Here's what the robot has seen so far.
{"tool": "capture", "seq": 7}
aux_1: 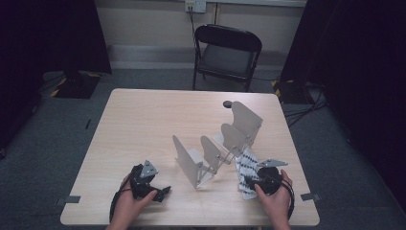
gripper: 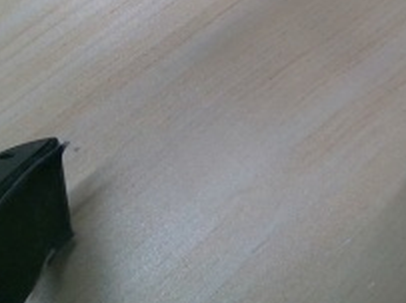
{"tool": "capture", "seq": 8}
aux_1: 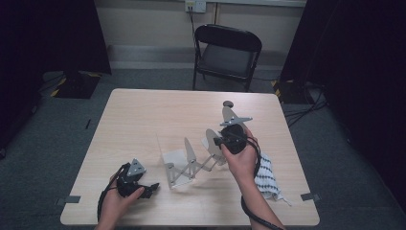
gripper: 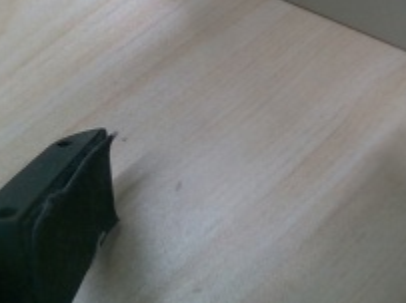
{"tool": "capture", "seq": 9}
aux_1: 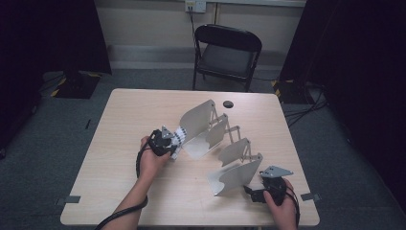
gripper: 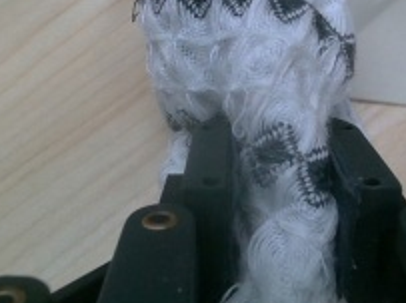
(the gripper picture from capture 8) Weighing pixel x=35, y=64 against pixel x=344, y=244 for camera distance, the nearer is pixel x=344, y=244.
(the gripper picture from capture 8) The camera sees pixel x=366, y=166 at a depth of 10.9 cm.
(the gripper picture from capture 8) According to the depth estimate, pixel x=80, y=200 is 7.8 cm from the camera.
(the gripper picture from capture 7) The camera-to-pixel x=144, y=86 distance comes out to 11.6 cm.
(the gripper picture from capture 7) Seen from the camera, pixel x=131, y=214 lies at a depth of 10.3 cm.
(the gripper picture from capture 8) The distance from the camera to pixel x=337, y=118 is 11.4 cm.
